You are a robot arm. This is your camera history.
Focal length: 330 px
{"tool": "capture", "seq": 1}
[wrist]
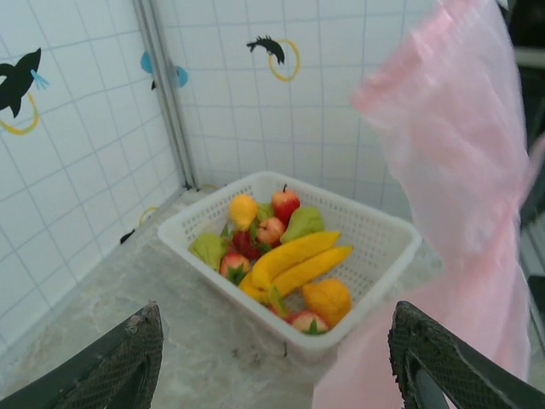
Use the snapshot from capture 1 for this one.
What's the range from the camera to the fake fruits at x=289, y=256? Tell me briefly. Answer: Around 522 mm.
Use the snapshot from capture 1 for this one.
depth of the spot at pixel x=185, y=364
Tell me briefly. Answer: 457 mm, roughly.
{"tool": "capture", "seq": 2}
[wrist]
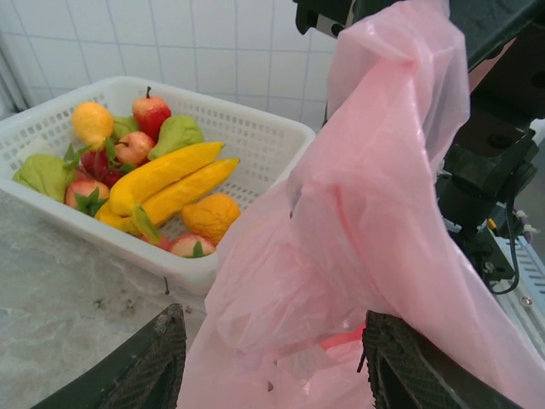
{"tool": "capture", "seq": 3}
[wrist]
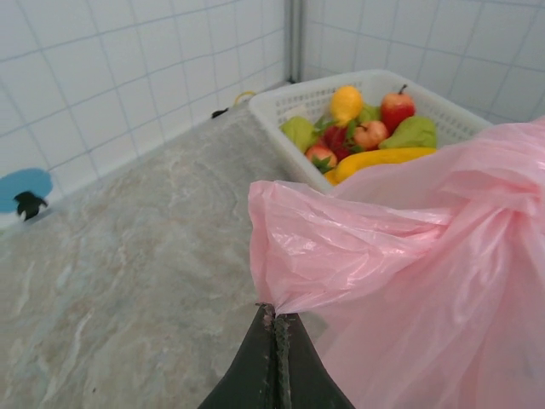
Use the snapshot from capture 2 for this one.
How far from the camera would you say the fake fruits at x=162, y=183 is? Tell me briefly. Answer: Depth: 409 mm.
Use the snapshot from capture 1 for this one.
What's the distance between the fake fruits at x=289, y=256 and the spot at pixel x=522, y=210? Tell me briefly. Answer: roughly 394 mm
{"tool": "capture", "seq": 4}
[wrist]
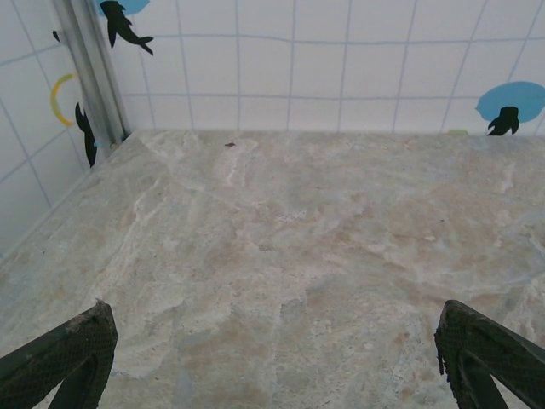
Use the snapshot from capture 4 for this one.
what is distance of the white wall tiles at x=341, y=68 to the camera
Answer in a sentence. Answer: It's roughly 446 mm from the lens.
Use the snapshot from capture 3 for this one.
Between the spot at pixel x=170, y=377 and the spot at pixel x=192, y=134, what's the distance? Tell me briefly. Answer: approx 461 mm
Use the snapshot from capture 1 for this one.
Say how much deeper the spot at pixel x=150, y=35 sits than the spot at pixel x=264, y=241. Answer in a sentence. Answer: Depth difference is 133 mm.
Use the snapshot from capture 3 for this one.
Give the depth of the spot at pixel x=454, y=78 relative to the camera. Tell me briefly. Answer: Close to 626 mm.
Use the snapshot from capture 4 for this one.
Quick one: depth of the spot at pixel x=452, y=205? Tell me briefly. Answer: Maybe 319 mm.
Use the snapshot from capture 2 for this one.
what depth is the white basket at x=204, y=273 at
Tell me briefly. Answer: Close to 264 mm.
